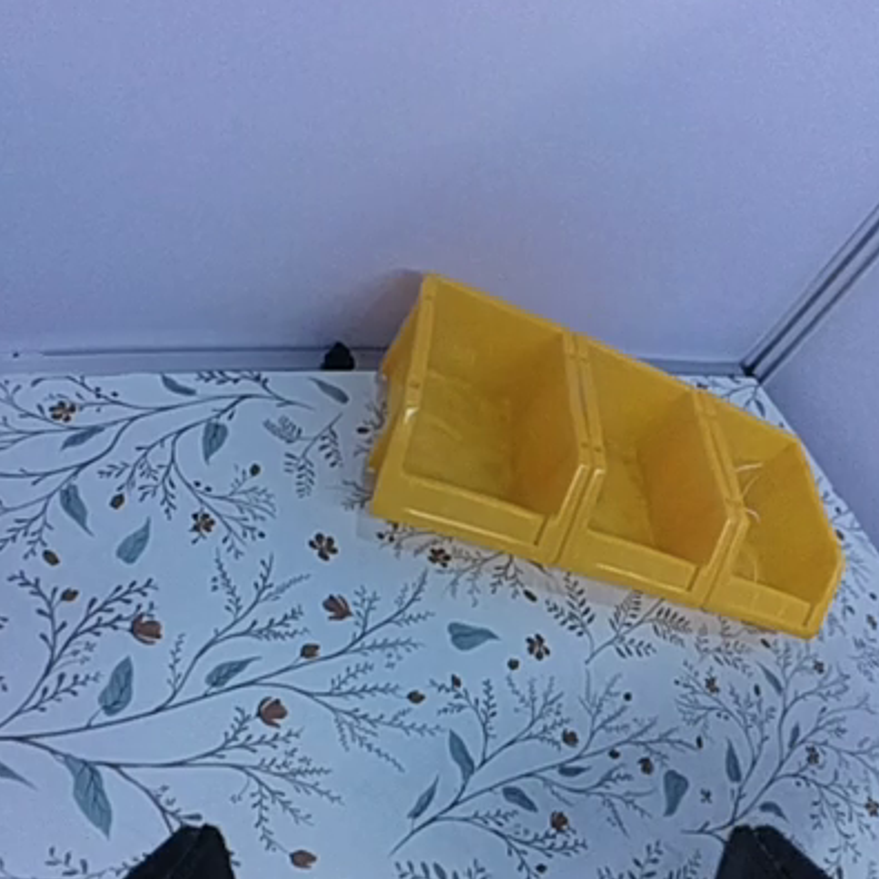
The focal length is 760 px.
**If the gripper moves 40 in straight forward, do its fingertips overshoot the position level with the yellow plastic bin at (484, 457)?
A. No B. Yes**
B. Yes

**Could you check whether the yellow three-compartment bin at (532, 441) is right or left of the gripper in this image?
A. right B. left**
A. right

